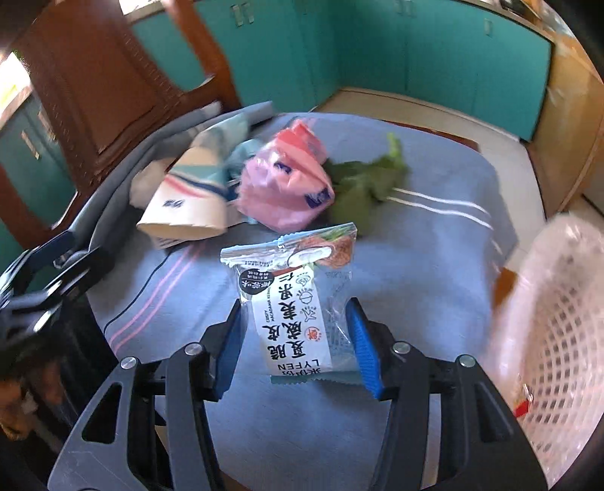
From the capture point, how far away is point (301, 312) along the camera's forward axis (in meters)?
0.104

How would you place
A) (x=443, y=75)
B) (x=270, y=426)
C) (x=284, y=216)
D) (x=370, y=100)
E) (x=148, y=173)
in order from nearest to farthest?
(x=270, y=426), (x=284, y=216), (x=148, y=173), (x=443, y=75), (x=370, y=100)

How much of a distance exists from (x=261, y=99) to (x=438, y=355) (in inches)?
39.11

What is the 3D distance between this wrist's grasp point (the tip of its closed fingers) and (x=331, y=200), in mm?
79

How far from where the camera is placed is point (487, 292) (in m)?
0.121

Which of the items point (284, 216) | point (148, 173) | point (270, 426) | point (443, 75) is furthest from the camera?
point (443, 75)

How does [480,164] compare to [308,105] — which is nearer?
[480,164]

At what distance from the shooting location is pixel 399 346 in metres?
0.075

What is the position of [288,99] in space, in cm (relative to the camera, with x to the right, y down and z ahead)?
(-4.8, -68.3, 93.7)

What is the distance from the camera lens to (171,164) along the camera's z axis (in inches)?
9.03

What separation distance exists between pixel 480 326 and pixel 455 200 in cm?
11.1

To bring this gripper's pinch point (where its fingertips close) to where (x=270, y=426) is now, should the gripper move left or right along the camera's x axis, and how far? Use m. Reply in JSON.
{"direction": "left", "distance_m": 0.019}

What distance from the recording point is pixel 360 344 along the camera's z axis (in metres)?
0.091

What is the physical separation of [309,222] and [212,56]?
0.353 metres

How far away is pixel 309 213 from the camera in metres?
0.164

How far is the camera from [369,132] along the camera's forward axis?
24.5 centimetres

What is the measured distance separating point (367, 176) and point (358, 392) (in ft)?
0.517

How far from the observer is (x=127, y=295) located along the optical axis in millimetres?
194

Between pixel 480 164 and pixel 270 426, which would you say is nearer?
pixel 270 426

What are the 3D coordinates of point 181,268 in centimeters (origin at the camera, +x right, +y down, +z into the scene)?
(-11.2, 2.2, 20.2)

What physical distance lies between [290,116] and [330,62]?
1167 millimetres

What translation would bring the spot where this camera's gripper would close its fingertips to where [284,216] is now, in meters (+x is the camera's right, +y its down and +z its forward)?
(-0.011, -0.057, 0.040)

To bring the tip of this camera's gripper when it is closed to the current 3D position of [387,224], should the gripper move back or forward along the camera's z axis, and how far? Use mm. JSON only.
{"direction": "forward", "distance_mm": 50}

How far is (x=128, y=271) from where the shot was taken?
21.4 centimetres

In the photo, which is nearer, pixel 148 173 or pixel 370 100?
pixel 148 173

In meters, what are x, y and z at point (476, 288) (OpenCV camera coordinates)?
(0.124, 0.030, 0.126)

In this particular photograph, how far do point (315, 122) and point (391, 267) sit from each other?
22.3 cm
